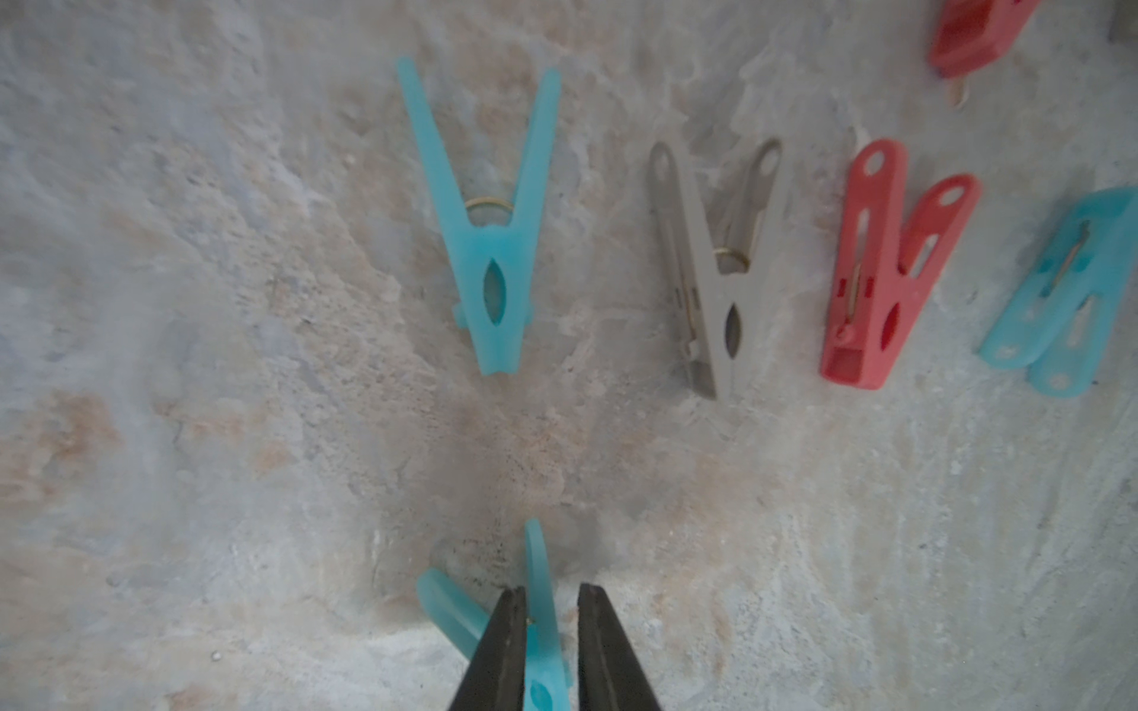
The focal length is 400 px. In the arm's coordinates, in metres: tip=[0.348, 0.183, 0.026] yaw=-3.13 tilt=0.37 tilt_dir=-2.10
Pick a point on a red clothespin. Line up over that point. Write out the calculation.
Red clothespin: pixel (891, 262)
Where the gripper would land: (550, 589)
Offset right in the image: about 0.082 m
Offset up in the image: about 0.076 m
Image right, in the arm's axes = (cos(yaw), sin(yaw)) = (cos(-3.13), sin(-3.13)) = (-1.000, -0.012)
Image up, in the arm's axes = (-sin(yaw), cos(yaw)) = (0.012, -1.000)
Move = offset right * image right + offset up * image up = 0.082 * (-1.000, -0.012) + 0.076 * (0.012, -1.000) = (-0.081, -0.077) m
New position = tip + move = (0.348, 0.183) + (-0.081, -0.077) = (0.267, 0.106) m
Distance to move = sqrt((-0.081)^2 + (-0.077)^2) = 0.112 m
Already lined up (within 0.02 m)? 0.112 >= 0.02, so no
